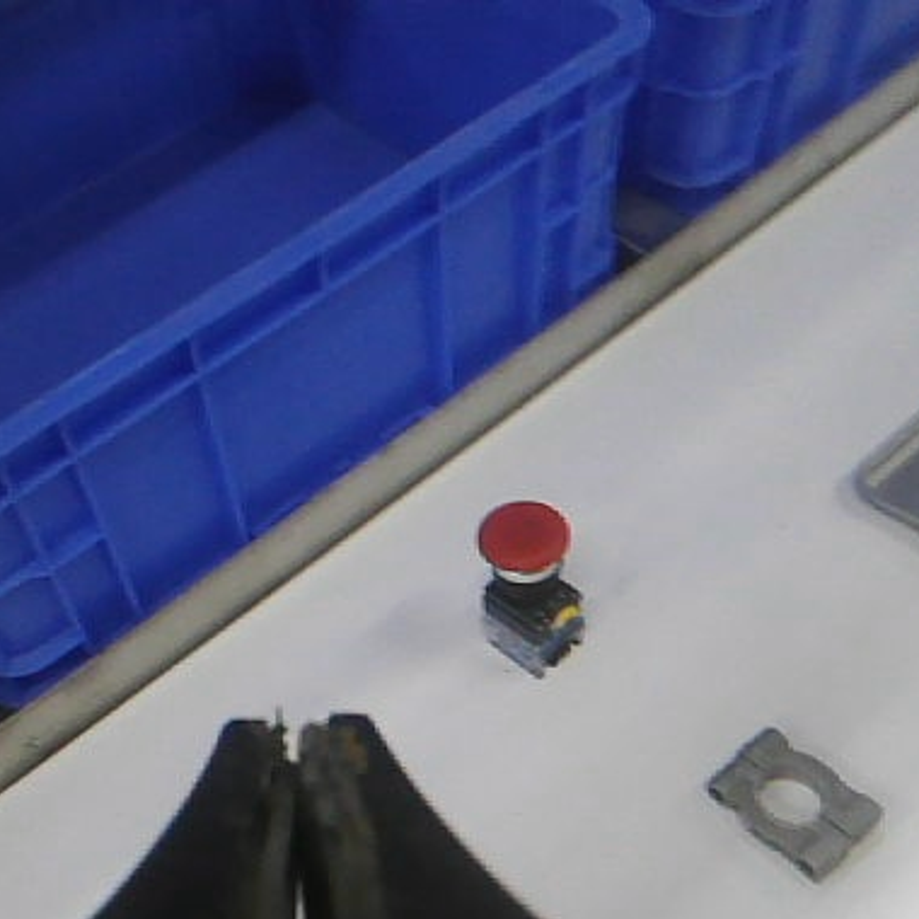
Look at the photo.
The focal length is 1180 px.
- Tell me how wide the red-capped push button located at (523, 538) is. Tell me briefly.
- roughly 3.6 centimetres
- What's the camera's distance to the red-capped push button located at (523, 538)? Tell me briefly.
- About 49.0 centimetres from the camera.
